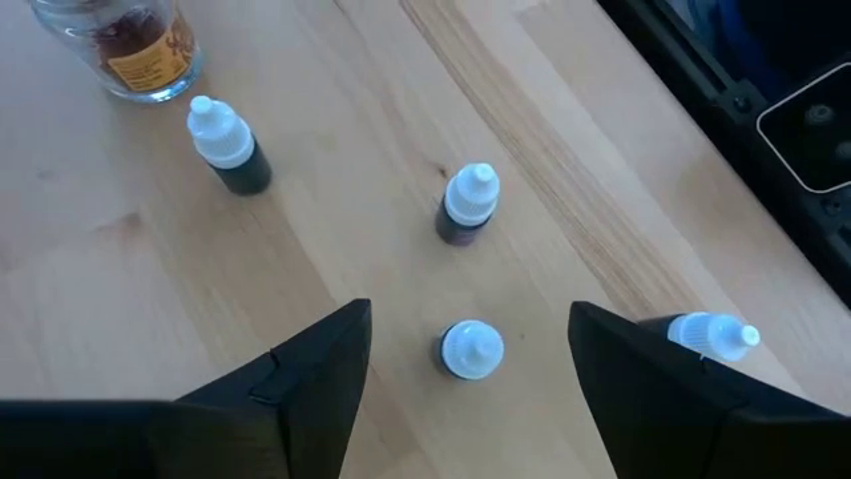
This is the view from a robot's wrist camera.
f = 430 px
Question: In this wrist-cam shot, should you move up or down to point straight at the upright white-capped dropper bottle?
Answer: Go down to aim at the upright white-capped dropper bottle.

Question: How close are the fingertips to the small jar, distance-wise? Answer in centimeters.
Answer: About 15cm from the small jar.

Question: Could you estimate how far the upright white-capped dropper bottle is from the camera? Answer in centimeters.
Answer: Its depth is about 12cm.

